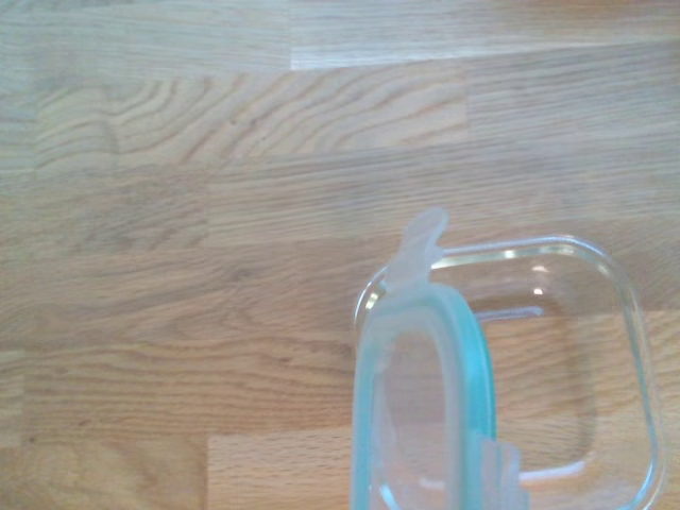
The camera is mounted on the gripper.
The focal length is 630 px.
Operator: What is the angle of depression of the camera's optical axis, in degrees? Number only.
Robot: 78
